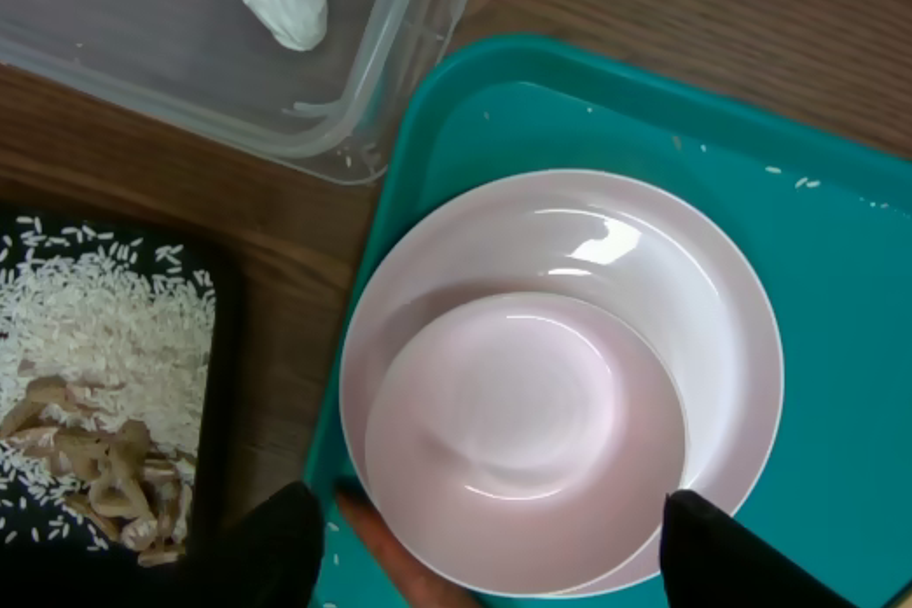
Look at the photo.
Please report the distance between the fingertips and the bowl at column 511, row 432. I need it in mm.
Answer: 161 millimeters
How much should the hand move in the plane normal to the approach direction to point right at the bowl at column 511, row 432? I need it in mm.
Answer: right by 8 millimeters, down by 88 millimeters
